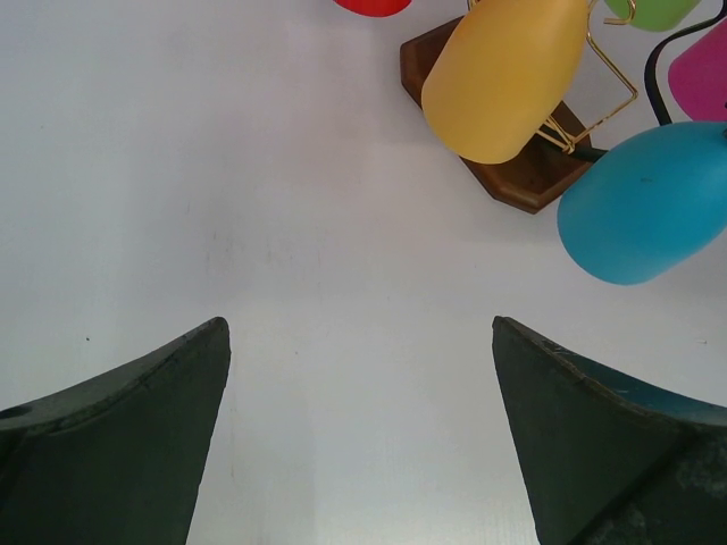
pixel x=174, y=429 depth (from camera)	105 millimeters
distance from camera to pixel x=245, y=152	388 millimeters
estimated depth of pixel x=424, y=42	440 millimeters
